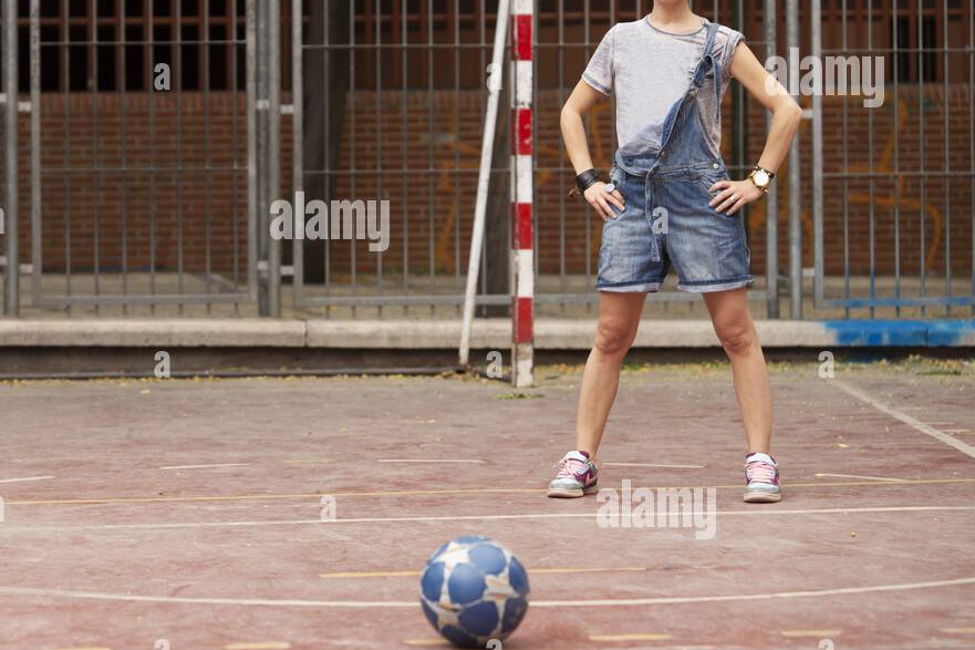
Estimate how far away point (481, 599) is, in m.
5.414
